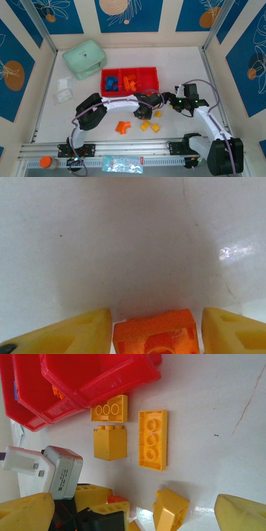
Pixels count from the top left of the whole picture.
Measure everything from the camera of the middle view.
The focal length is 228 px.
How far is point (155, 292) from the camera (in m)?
0.10
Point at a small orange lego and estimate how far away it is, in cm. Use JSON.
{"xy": [157, 345], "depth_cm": 8.8}
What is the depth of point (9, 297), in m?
0.09
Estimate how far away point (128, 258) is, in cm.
9.0
